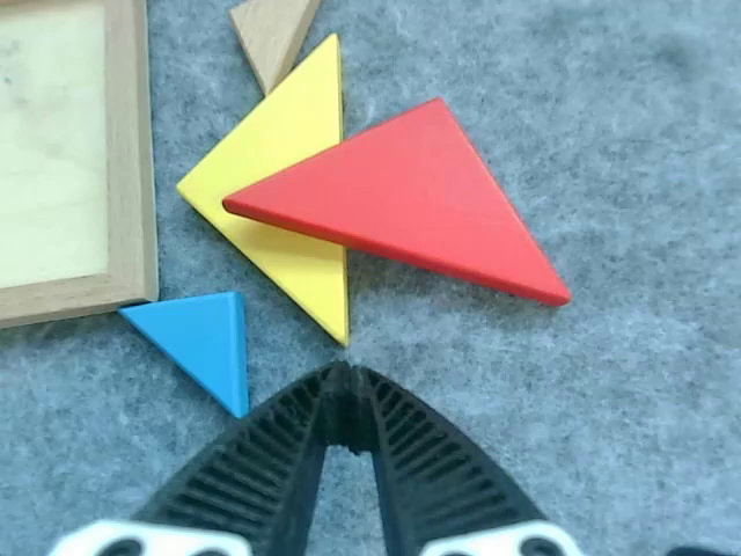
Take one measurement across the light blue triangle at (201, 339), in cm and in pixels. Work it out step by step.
True size ~ 2.4 cm
Opposite edges: (179, 365), (241, 295)
Size in pixels = sqrt((241 - 179)**2 + (365 - 295)**2) = 94 px
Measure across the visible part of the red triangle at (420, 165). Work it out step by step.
True size ~ 4.6 cm
Opposite edges: (394, 258), (439, 100)
Size in pixels = sqrt((439 - 394)**2 + (258 - 100)**2) = 164 px
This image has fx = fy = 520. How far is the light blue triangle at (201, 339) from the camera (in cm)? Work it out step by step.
Distance = focal length * true size / size in pixels = 520 * 2.4 / 94 = 13.3 cm
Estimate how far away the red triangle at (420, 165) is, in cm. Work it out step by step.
Distance = focal length * true size / size in pixels = 520 * 4.6 / 164 = 14.6 cm
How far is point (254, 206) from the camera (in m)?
0.131
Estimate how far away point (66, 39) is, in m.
0.167
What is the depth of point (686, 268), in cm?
14.0
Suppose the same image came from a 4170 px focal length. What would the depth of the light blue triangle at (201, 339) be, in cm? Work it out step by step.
Distance = focal length * true size / size in pixels = 4170 * 2.4 / 94 = 106.5 cm
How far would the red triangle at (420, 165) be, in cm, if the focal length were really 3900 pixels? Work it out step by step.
Distance = focal length * true size / size in pixels = 3900 * 4.6 / 164 = 109.4 cm
